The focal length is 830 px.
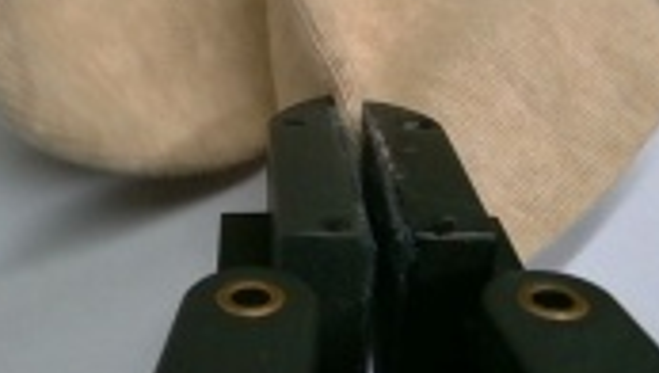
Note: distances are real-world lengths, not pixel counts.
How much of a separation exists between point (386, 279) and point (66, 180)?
0.164 feet

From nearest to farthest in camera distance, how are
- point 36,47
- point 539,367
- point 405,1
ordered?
point 539,367 → point 36,47 → point 405,1

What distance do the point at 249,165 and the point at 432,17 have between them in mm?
34

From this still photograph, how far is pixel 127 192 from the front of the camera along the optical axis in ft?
0.361

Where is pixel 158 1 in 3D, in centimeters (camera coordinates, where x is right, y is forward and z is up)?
(-2.4, 11.1, 2.5)

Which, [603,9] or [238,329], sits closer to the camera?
[238,329]

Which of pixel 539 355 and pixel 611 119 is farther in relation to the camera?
pixel 611 119

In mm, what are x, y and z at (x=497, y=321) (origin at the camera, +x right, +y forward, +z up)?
(13, 67, -11)

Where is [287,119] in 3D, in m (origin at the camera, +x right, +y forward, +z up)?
(-0.005, 0.095, 0.008)

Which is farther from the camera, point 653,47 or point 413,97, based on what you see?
point 653,47

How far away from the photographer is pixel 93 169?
0.359 ft

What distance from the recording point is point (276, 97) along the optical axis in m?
0.112

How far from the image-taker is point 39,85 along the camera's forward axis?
3.63 inches

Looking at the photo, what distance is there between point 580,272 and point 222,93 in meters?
0.066

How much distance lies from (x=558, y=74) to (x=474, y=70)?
0.62 inches

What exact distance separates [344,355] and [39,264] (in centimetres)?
4.5

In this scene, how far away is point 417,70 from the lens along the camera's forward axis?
11.1 cm

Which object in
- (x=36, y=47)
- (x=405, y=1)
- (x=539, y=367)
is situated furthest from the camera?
(x=405, y=1)

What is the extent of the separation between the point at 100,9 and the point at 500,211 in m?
0.058

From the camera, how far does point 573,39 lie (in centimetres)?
12.7

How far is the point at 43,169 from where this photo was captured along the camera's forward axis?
10.6 centimetres

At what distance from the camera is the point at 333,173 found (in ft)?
0.277

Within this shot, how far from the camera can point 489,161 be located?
111mm
